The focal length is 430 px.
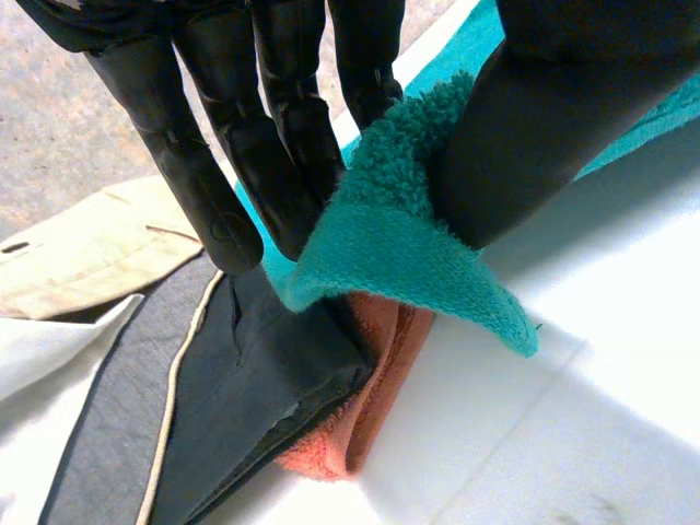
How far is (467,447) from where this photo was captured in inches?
5.39

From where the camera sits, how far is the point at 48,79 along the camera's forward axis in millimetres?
469

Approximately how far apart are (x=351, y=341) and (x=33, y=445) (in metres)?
0.14

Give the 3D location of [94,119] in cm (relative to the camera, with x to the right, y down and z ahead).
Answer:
(-30.1, -17.2, 50.0)

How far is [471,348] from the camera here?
0.16m

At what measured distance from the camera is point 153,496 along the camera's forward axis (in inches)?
6.01

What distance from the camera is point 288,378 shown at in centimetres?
15.9

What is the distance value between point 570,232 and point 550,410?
2.97 inches

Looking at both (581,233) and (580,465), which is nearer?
(580,465)

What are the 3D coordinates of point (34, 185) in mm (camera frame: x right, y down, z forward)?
(-373, -95, 501)

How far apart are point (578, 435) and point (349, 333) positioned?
8.2 centimetres

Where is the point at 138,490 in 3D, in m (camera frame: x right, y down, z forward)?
(-0.077, 0.081, 0.154)

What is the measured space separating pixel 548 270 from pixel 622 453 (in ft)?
0.23

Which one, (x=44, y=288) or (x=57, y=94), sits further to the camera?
(x=57, y=94)

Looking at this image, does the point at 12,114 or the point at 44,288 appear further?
the point at 12,114

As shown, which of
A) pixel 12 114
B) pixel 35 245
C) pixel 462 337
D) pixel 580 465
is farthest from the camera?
pixel 12 114

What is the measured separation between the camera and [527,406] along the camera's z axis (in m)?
0.14

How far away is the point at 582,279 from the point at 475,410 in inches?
2.46

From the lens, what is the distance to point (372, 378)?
158 millimetres

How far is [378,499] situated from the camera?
0.467 ft

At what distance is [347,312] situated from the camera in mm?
168

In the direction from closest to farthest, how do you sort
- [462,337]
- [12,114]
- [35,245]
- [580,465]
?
[580,465]
[462,337]
[35,245]
[12,114]

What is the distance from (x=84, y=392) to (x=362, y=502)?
129mm
